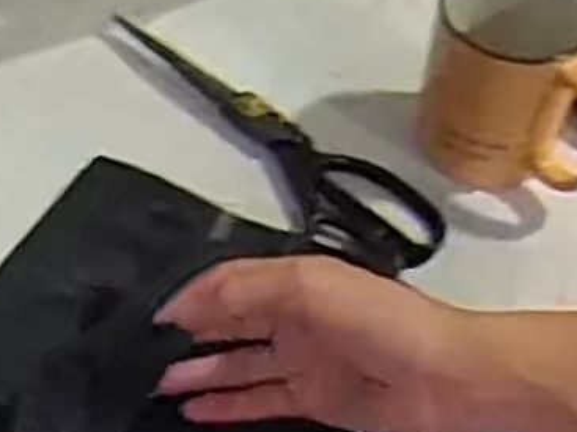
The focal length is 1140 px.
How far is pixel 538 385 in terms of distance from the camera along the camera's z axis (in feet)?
1.500

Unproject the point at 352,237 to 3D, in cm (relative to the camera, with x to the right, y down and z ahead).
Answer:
(3.3, 1.1, 59.9)

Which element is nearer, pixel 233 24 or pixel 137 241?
pixel 137 241

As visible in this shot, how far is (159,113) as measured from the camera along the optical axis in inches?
25.92

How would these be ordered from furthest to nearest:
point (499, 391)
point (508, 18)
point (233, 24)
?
point (233, 24), point (508, 18), point (499, 391)

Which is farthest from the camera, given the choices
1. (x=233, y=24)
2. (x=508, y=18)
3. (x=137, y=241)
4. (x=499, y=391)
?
(x=233, y=24)

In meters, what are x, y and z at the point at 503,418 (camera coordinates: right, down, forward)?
(0.084, 0.080, 0.463)

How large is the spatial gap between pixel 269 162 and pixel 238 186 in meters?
0.025

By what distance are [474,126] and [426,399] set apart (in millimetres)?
185

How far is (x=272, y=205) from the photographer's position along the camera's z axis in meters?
0.610

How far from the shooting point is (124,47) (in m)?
0.686

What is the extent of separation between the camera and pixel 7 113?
0.633m

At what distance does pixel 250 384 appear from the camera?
1.724 feet

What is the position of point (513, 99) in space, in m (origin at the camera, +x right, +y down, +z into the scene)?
(0.111, -0.058, 0.584)

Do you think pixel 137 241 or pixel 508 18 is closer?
pixel 137 241

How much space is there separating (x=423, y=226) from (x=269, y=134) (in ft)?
0.329

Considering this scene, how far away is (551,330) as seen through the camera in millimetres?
463

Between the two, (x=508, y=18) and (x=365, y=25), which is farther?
(x=365, y=25)

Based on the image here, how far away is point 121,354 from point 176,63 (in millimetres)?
208

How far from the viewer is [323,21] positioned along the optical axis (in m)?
0.711

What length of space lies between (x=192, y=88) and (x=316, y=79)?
9.5 centimetres

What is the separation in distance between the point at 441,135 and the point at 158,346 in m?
0.190

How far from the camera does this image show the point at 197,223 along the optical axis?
1.919 feet
